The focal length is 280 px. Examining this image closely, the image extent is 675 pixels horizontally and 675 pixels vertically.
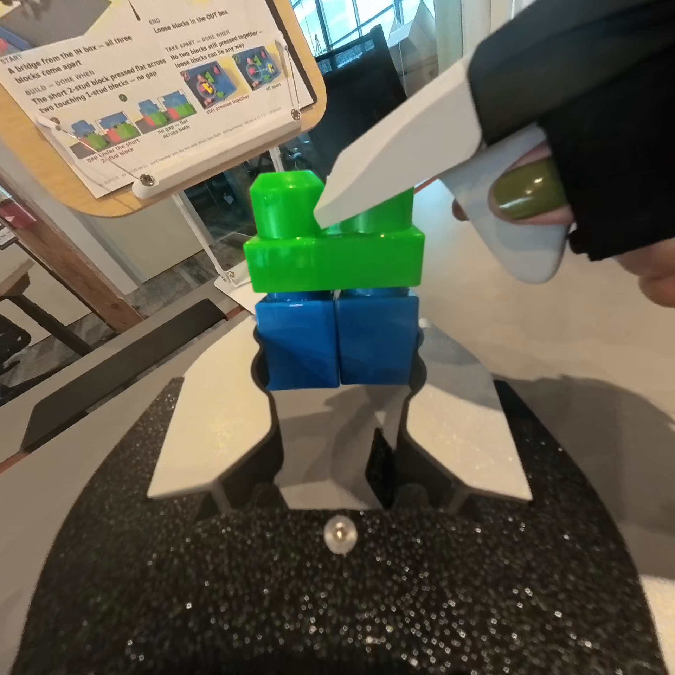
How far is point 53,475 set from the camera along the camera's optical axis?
258 mm

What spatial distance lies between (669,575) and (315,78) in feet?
1.71

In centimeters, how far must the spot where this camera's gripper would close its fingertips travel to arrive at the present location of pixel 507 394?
8.2

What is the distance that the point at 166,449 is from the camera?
68 millimetres

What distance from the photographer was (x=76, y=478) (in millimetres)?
245

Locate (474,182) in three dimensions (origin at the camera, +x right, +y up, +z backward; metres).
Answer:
(0.034, 0.039, -0.071)

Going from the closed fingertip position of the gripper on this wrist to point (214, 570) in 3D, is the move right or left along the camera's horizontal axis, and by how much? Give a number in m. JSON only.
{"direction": "left", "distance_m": 0.020}

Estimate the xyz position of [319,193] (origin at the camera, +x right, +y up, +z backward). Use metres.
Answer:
(-0.006, 0.048, -0.094)

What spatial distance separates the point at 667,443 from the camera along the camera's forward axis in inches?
5.29

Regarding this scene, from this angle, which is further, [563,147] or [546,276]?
[546,276]

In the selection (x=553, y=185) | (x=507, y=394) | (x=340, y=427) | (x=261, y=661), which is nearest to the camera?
(x=261, y=661)

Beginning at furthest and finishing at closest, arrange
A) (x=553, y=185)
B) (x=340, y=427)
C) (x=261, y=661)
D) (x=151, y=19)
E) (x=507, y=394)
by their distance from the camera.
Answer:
1. (x=151, y=19)
2. (x=340, y=427)
3. (x=507, y=394)
4. (x=553, y=185)
5. (x=261, y=661)

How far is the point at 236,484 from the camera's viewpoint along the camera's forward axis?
0.07 m

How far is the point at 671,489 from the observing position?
0.12 meters

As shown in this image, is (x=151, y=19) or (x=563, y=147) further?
(x=151, y=19)

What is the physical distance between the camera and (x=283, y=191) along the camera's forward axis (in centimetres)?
9.0

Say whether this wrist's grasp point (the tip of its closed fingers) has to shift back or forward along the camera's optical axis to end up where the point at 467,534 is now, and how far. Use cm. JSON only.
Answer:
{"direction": "back", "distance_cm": 9.4}

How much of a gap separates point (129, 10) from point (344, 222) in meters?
0.39

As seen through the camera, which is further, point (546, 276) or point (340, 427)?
point (340, 427)

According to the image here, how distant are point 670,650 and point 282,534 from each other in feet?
0.48

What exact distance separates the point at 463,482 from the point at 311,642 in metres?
0.04

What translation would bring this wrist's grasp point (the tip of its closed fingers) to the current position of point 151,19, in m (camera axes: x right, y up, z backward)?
(-0.185, 0.306, -0.137)

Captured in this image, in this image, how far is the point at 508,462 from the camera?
66 mm

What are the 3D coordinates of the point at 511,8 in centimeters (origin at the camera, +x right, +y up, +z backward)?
(178.4, 337.4, -290.6)

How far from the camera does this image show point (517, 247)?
0.256 ft

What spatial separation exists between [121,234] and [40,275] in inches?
31.47
